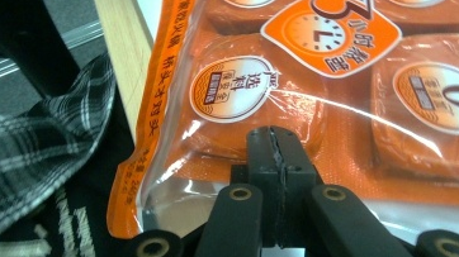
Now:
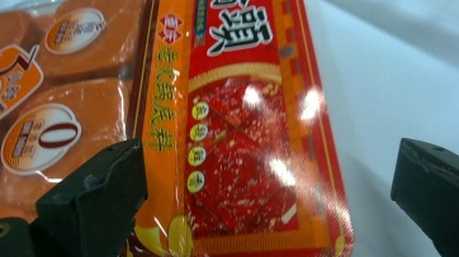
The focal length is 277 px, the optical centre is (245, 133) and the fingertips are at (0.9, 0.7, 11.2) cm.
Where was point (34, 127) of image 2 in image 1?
[428, 83]
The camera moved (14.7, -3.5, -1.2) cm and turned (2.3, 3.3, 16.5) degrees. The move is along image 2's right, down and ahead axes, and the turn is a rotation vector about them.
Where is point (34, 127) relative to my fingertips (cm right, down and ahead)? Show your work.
Same point in image 1: (428, 83)
Lens distortion: small
Without the rotation = (428, 83) rotated by (-2.3, -3.3, -16.5) degrees = (386, 50)
Disparity in x = 386 - 34 = 352 px
Pixels from centre = 386 - 245 = 141 px
Depth = (focal length × move right - pixels from centre × move ahead) / disparity = (277 × 14.7 - 141 × (-1.2)) / 352 = (4071.9 - (-169.2)) / 352 = 4241.1 / 352 = 12.0 cm
Right of the camera = (x - centre x) × depth / focal length = (34 - 245) × 12.0 / 277 = -9.1 cm
Down from the camera = (y - centre y) × depth / focal length = (127 - 133) × 12.0 / 277 = -0.3 cm
From the fingertips = (right, down, depth) - fingertips = (-9.1, -0.3, 12.0) - (0.9, 0.7, 11.2) = (-10.0, -1.0, 0.8) cm
Would the fingertips close on that exact spot? no
